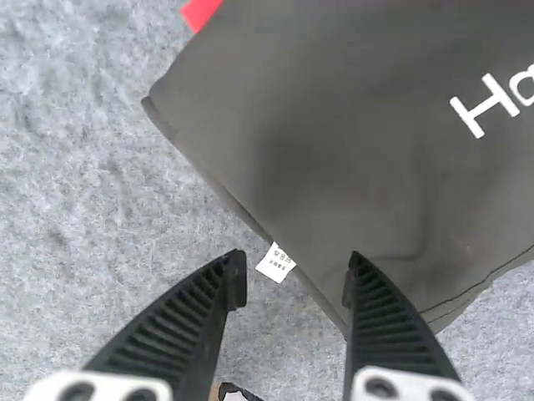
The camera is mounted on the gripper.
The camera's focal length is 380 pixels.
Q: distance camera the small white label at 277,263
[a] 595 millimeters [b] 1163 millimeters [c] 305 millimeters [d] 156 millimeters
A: [d]
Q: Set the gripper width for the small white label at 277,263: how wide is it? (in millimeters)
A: 12 millimeters.
